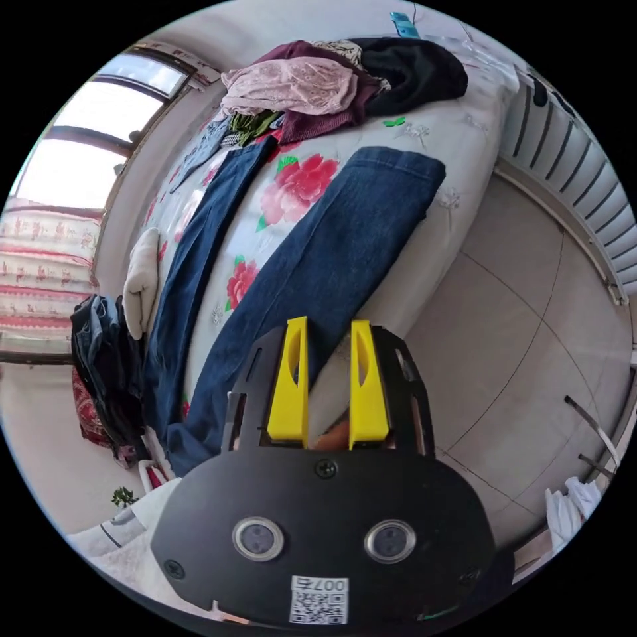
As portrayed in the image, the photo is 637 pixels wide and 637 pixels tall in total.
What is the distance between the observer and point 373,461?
1.77 inches

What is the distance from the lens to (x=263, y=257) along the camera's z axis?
259mm

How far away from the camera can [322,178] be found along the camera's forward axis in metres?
0.221

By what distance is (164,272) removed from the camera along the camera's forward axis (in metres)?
0.488

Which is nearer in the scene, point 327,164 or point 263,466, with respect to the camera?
point 263,466

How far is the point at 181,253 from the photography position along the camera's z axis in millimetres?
372

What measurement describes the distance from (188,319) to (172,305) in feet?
0.291

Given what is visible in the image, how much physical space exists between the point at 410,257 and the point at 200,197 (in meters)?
0.601

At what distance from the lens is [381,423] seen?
2.42 inches

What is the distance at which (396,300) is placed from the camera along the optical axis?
0.170 m

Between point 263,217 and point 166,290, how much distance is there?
1.050ft

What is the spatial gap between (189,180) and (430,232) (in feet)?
2.922

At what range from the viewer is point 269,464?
0.045 meters

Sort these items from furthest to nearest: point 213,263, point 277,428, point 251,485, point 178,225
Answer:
point 178,225
point 213,263
point 277,428
point 251,485

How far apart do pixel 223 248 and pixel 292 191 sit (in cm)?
16.7

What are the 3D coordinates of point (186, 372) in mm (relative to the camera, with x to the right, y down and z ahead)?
(-312, 111, 361)

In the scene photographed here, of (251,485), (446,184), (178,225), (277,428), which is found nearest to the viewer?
(251,485)

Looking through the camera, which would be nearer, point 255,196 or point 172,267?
point 255,196

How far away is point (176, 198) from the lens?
22.11 inches

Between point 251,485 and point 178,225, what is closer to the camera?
point 251,485

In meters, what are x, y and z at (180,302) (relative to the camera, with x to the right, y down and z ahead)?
(-0.322, -0.050, 0.357)

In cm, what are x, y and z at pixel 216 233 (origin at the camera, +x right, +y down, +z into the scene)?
(-19.9, -17.5, 30.2)

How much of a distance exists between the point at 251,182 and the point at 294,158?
0.103m
